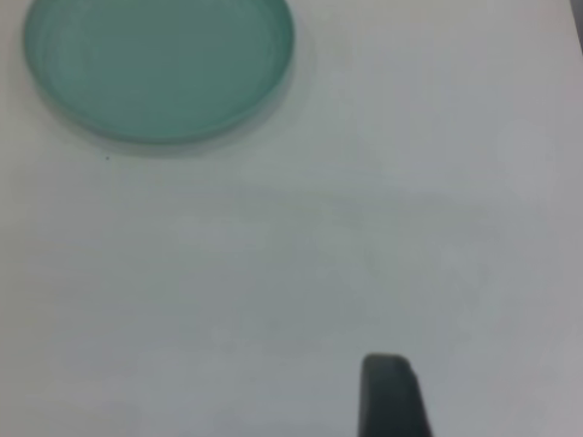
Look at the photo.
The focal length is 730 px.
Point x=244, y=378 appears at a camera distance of 0.443 m.
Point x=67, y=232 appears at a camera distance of 0.484 m.
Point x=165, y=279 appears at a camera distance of 0.473 m.
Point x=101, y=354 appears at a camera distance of 0.442 m.
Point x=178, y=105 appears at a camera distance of 0.544 m.
